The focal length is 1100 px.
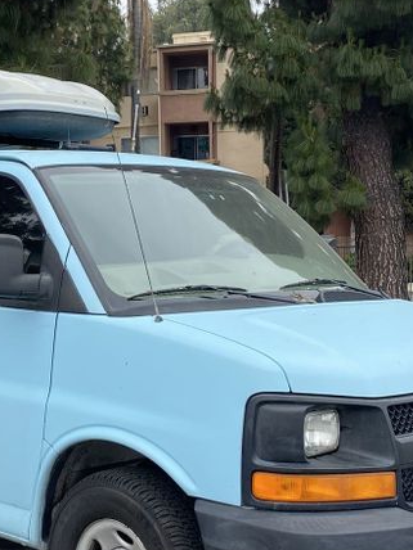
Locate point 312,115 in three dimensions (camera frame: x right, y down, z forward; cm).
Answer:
(151, -232, 1601)

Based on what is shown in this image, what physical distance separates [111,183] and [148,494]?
1420 mm

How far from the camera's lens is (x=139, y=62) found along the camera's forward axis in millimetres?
30328

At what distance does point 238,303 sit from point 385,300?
2.82 ft

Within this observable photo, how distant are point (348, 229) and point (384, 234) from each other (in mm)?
15821

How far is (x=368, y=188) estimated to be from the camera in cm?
1682

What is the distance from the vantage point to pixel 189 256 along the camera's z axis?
4.49m

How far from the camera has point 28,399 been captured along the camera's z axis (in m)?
4.20

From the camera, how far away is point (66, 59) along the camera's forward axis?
13.9 metres

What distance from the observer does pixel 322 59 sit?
15896 millimetres

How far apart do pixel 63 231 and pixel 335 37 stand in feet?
40.2

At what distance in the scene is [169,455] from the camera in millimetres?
3720

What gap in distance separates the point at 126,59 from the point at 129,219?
1041 inches

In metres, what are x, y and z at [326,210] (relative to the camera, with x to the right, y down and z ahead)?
(1.67, -0.92, 15.66)

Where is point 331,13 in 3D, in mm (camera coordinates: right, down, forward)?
(1772, -3746, 15850)

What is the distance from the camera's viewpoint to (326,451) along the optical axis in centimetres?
360

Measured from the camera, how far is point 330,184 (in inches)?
622

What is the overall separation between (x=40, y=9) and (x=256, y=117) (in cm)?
434
